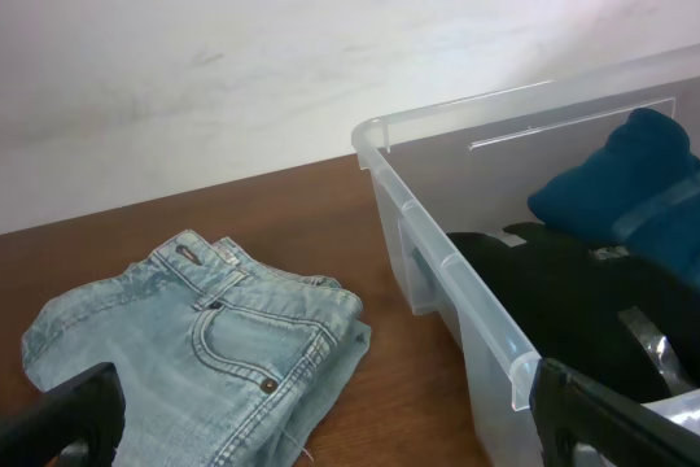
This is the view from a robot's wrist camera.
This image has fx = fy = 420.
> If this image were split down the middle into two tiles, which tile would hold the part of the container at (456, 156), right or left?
right
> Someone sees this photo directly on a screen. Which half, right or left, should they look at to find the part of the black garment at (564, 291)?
right
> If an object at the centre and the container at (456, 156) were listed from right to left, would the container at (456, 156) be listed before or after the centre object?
before
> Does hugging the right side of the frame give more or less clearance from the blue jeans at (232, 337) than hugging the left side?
more
